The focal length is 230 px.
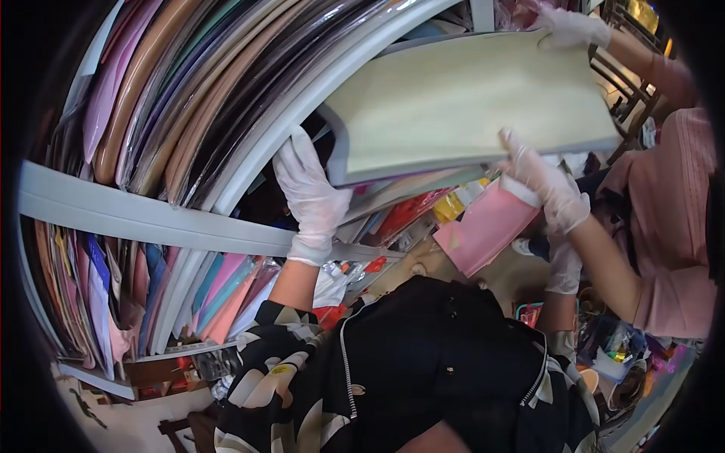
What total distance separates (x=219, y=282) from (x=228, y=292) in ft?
0.13

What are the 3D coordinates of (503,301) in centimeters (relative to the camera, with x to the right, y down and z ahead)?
(77.1, 43.8, 113.2)

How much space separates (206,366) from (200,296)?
450mm

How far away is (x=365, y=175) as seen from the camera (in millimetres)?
342

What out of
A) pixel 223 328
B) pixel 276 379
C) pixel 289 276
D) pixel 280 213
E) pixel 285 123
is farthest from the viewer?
pixel 223 328

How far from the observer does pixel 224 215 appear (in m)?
0.29

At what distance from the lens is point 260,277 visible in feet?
1.78

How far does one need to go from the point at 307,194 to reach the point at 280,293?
0.16m

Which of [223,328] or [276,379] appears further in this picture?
[223,328]

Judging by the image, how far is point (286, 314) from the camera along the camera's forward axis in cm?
32.0

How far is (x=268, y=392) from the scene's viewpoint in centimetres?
15.9

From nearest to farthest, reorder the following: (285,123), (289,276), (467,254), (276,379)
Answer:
(276,379) < (285,123) < (289,276) < (467,254)

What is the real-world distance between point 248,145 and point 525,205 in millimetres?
1262

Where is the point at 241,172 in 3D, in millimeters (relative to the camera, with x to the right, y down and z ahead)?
(-173, -72, 268)

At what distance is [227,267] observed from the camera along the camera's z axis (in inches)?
19.91

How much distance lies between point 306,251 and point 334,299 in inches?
22.84

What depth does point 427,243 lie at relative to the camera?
1285 millimetres

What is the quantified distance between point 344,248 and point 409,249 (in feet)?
2.20

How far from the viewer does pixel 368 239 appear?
0.86m

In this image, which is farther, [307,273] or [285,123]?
[307,273]

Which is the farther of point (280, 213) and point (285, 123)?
point (280, 213)

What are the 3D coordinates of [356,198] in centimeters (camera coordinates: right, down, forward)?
(-2.9, -5.6, 46.1)

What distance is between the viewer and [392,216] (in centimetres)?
84.6
